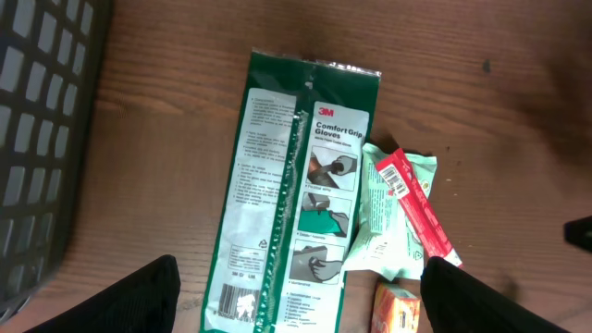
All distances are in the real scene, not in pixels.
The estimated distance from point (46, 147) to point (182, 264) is fifteen centimetres.
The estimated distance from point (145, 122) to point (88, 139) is six centimetres.
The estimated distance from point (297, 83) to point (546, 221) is thirty-two centimetres.
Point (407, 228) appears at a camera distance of twenty-nine centimetres.
